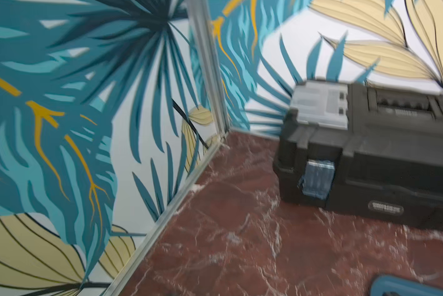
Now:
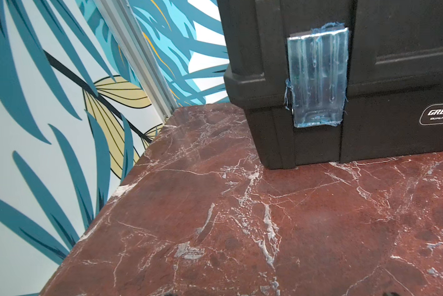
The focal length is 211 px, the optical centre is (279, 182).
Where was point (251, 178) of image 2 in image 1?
[272, 203]
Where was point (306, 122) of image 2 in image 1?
[308, 192]
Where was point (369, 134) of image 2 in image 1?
[341, 203]
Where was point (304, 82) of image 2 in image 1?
[310, 179]
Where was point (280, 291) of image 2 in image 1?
[275, 270]
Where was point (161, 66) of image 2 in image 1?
[226, 99]
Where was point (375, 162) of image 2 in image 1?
[343, 215]
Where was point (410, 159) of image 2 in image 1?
[363, 220]
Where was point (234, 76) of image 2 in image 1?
[278, 164]
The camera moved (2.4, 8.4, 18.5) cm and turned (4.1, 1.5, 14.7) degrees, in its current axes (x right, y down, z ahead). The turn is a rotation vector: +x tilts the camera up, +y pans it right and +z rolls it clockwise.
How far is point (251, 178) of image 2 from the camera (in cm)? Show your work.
Match in image 1: (272, 203)
Lens distortion: small
With the camera's turn undone = (272, 203) rotated by (-4.1, -1.5, -14.7) degrees = (274, 220)
Shift in y = 220 − 178 = 42 px
Pixels from centre = 220 − 182 = 38 px
Depth = (focal length × move down − pixels from centre × move ahead) ÷ shift = (211 × 8.4 − 38 × 18.5) ÷ 42 = (1772.4 − 703) ÷ 42 = 1069.4 ÷ 42 = 25.5 cm
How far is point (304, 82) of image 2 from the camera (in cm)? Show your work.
Match in image 1: (310, 179)
Lens distortion: small, but non-square pixels can throw off triangulation
Depth ≈ 17.3 cm
